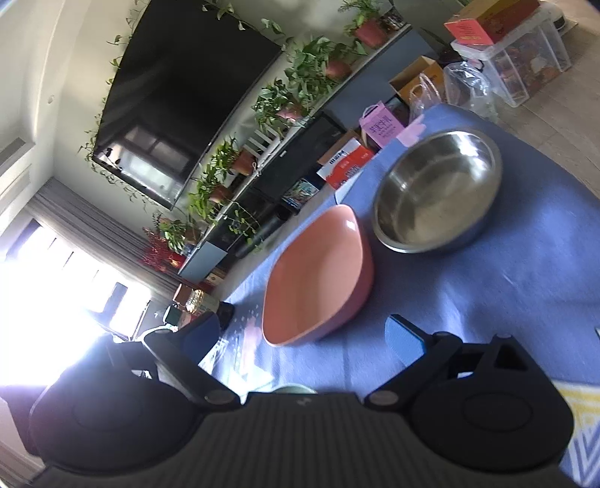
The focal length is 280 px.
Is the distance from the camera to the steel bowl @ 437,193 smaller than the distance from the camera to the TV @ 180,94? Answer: Yes
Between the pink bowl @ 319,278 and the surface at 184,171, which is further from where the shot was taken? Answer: surface at 184,171
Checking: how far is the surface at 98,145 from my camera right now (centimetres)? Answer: 154.8
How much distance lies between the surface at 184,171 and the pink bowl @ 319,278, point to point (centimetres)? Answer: 174.4
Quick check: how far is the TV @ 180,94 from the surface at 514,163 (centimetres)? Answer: 165.6
